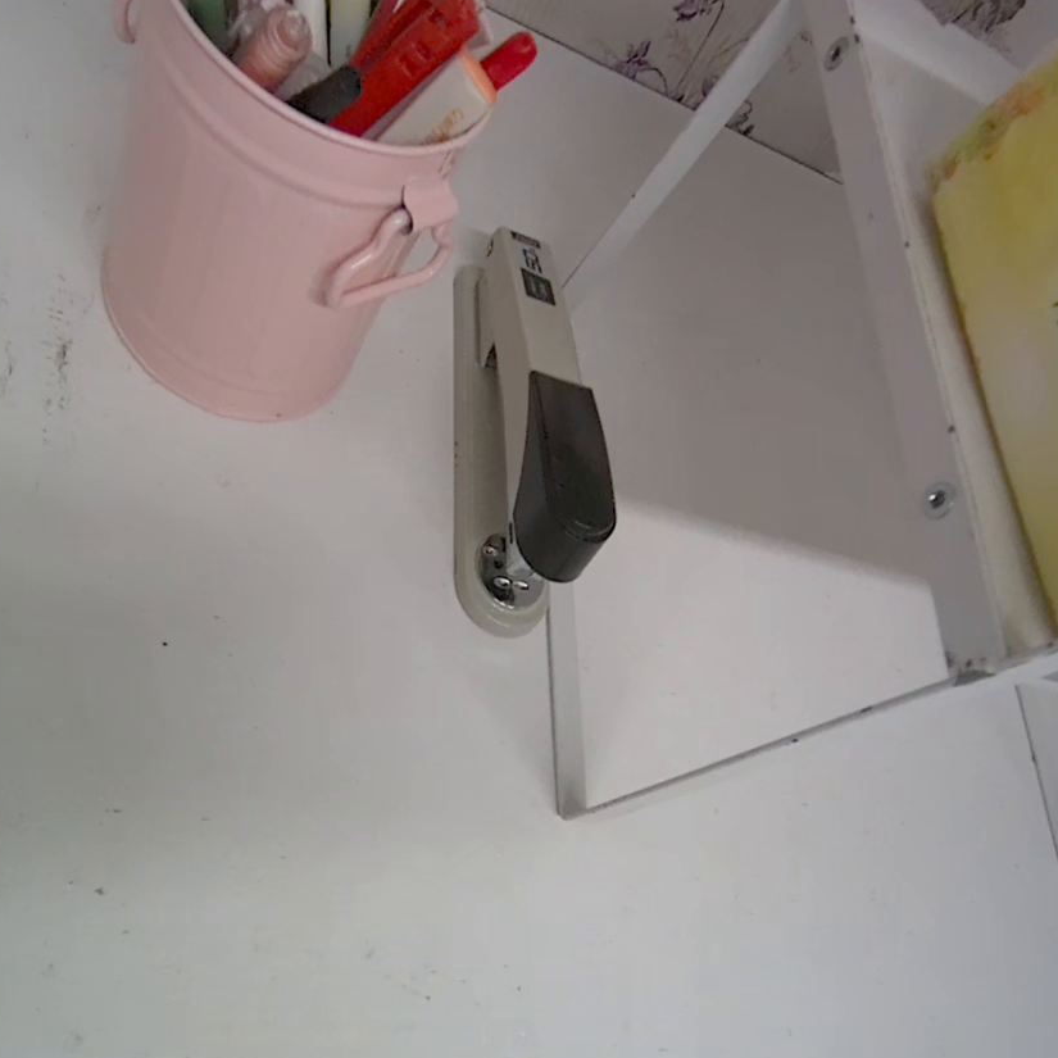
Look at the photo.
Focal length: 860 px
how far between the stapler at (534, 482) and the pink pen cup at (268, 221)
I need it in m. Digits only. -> 0.108
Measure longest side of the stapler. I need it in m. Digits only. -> 0.143
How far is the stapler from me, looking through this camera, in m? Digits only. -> 0.282
